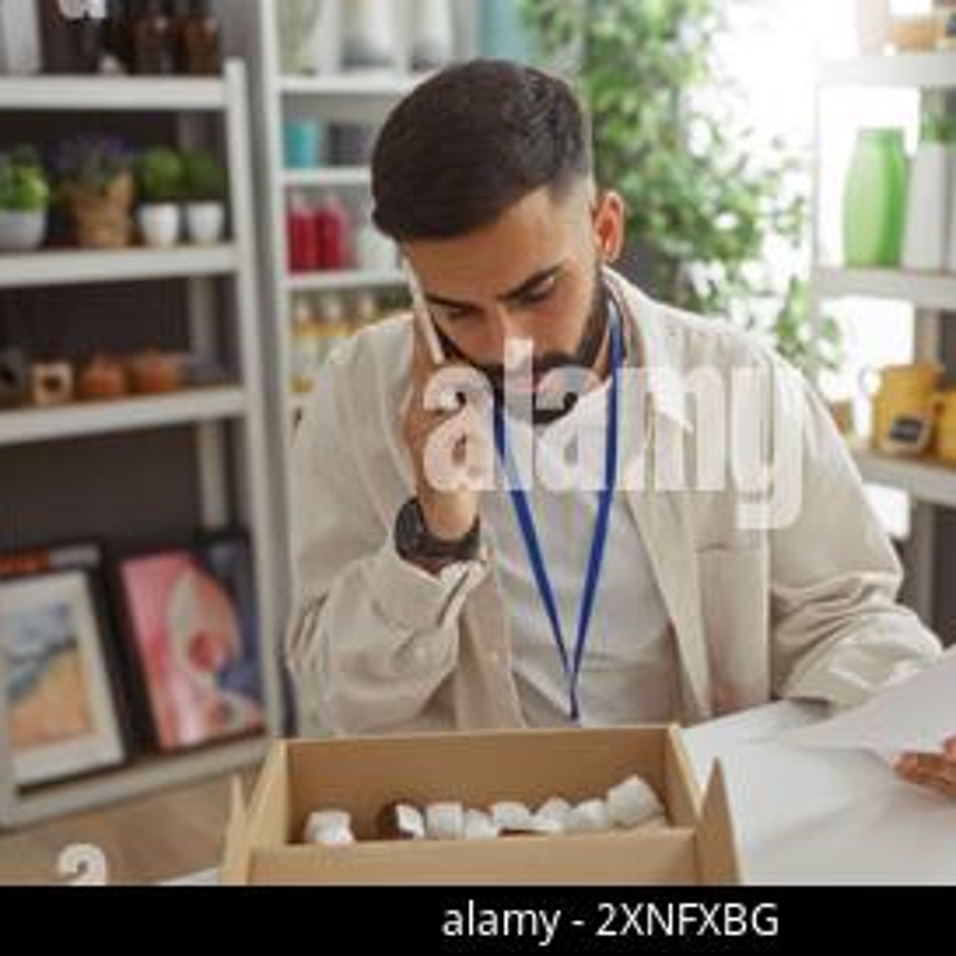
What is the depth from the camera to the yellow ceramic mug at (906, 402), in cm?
271.9
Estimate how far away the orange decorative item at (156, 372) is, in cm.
309.4
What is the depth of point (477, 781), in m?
1.047
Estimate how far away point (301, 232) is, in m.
3.188
